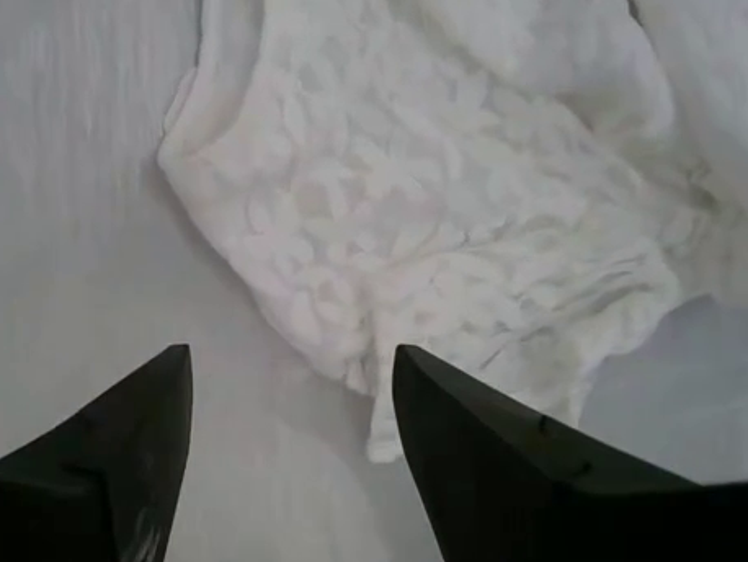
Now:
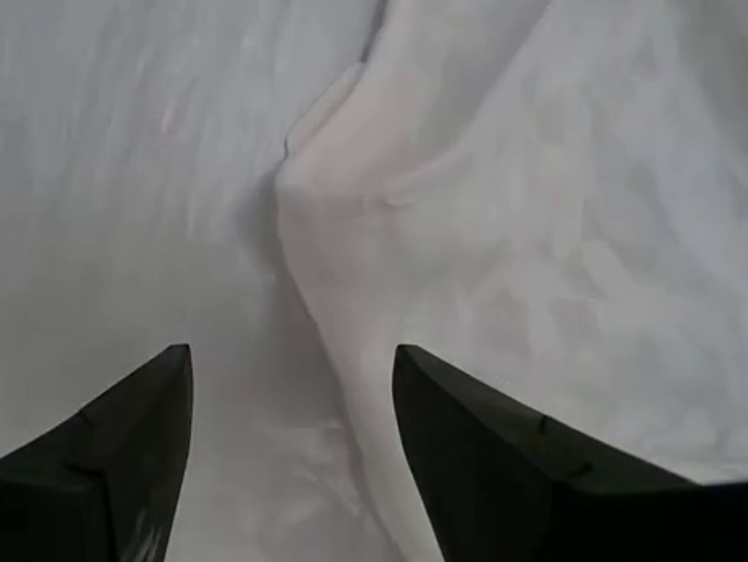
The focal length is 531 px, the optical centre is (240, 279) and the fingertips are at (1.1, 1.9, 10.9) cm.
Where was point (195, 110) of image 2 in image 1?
[102, 118]
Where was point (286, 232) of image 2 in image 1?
[179, 190]
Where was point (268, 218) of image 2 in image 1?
[163, 179]
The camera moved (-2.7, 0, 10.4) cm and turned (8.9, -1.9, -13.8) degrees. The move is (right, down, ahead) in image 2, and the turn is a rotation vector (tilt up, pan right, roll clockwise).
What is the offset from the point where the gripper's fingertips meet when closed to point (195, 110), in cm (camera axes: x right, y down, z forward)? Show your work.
Same point in image 1: (102, 118)
Lens distortion: small
With the camera's turn undone = (102, 118) rotated by (-8.9, 1.9, 13.8) degrees = (156, 180)
Parallax in y = 180 - 110 = 70 px
Pixels from centre = 180 - 279 = -99 px
Depth = (focal length * move down - pixels from centre * move ahead) / parallax = (531 * 0 - (-99) * 10.4) / 70 = (0 - (-1029.6)) / 70 = 1029.6 / 70 = 14.7 cm
Right of the camera = (x - centre x) * depth / focal length = (195 - 240) * 14.7 / 531 = -1.2 cm
Down from the camera = (y - centre y) * depth / focal length = (110 - 279) * 14.7 / 531 = -4.7 cm
Offset = (right, down, depth) - fingertips = (-1.2, -4.7, 14.7) - (1.1, 1.9, 10.9) = (-2.3, -6.6, 3.8) cm
Between the fingers? no
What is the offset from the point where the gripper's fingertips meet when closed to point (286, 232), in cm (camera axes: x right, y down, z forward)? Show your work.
Same point in image 1: (179, 190)
Lens distortion: small
With the camera's turn undone = (179, 190) rotated by (-8.9, 1.9, 13.8) degrees = (210, 263)
Parallax in x = 210 - 286 = -76 px
Pixels from centre = 210 - 240 = -30 px
Depth = (focal length * move right - pixels from centre * move ahead) / parallax = (531 * (-2.7) - (-30) * 10.4) / (-76) = (-1433.7 - (-312)) / (-76) = -1121.7 / (-76) = 14.8 cm
Right of the camera = (x - centre x) * depth / focal length = (286 - 240) * 14.8 / 531 = 1.3 cm
Down from the camera = (y - centre y) * depth / focal length = (232 - 279) * 14.8 / 531 = -1.3 cm
Offset = (right, down, depth) - fingertips = (1.3, -1.3, 14.8) - (1.1, 1.9, 10.9) = (0.2, -3.2, 3.9) cm
Between the fingers? no
